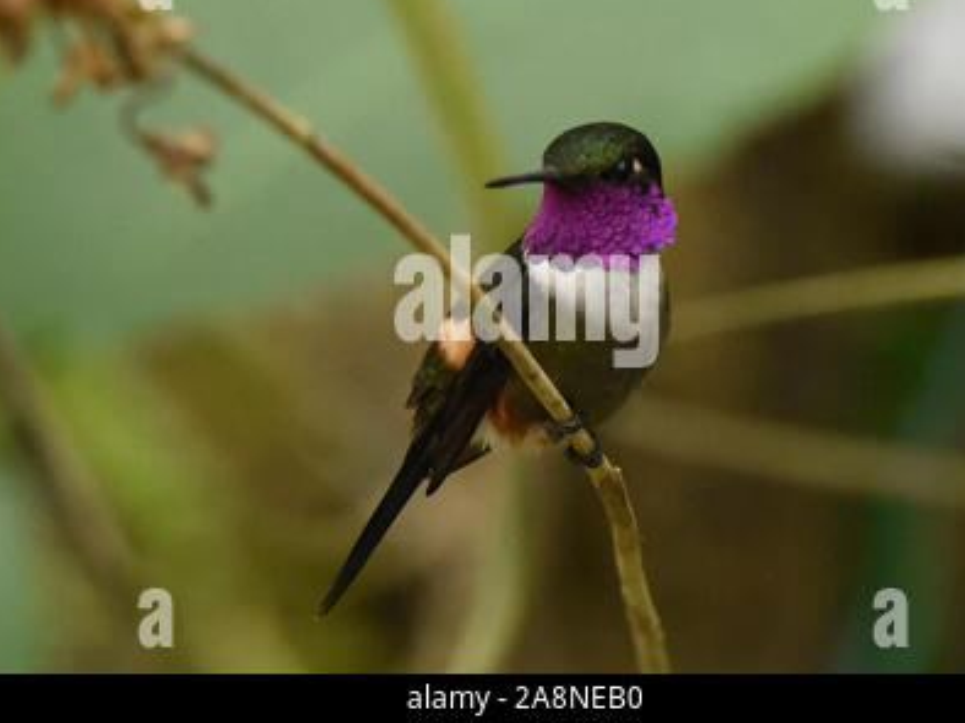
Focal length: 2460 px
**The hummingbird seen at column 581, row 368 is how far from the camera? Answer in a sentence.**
The hummingbird seen at column 581, row 368 lies at roughly 27.6 cm from the camera.

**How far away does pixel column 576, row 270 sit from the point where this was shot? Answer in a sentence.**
The distance between the lens and pixel column 576, row 270 is 26.7 cm.

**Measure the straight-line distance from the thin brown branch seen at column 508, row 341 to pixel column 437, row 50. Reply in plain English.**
Straight-line distance, the thin brown branch seen at column 508, row 341 to pixel column 437, row 50: 9.2 cm.

